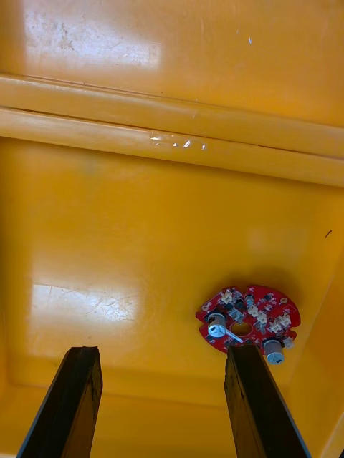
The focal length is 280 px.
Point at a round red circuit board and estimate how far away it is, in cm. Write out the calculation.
Location: (257, 315)
Edge pixels: (197, 317), (299, 319)
Size in the image = √((299 − 197)² + (319 − 317)²) = 102 px
Real size ≈ 9.2 cm
Distance = focal length × real size / size in the image = 280 × 9.2 / 102 = 25.3 cm
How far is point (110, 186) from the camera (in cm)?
22.6
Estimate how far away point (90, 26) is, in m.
0.19
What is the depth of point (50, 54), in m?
0.20
